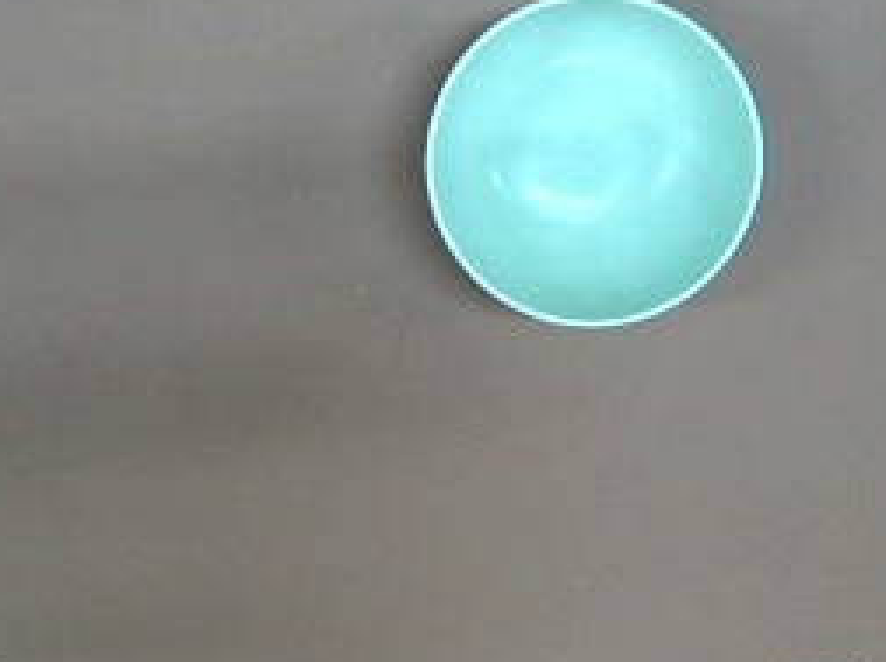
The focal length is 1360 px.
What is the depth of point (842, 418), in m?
0.614
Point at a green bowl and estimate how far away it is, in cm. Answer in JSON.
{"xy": [597, 131], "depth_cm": 58.1}
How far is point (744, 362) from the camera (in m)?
0.609
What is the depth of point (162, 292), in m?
0.594
